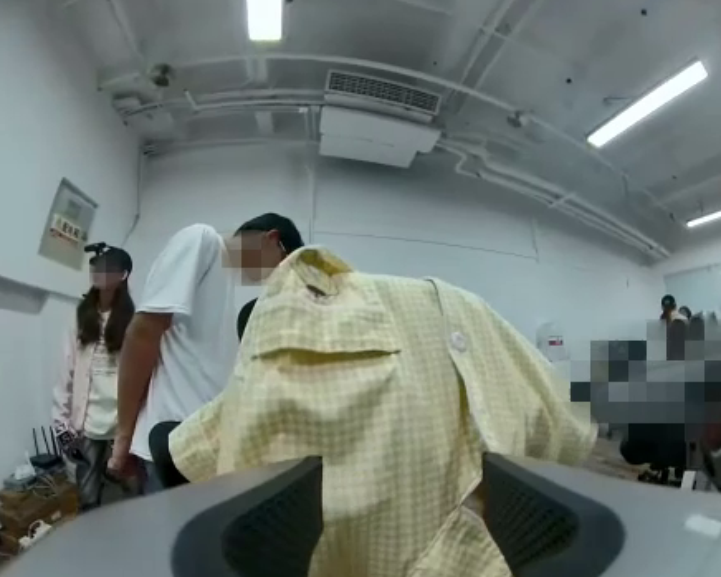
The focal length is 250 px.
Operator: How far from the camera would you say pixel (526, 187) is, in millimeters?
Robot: ~2288 mm
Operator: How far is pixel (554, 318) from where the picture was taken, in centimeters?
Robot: ~247.4 cm
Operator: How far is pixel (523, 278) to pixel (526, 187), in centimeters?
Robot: ~102.8 cm
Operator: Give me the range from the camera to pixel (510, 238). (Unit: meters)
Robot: ~2.643 m
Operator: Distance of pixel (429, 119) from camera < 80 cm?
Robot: no
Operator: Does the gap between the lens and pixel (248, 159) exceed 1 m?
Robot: yes
